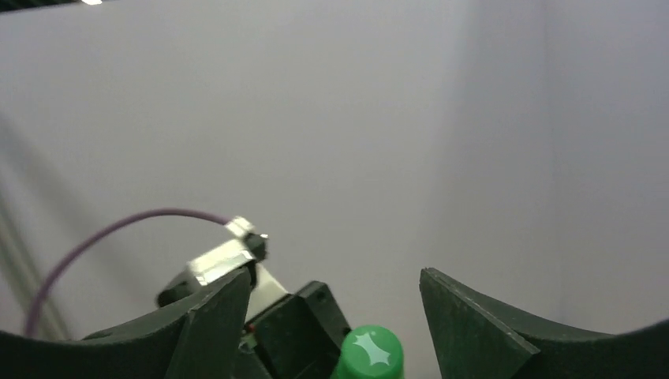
Prompt: Is the green cap at (369, 351) less than 3 in away from the gripper tips or not? Write 1 for yes and 0 for no.
Response: 1

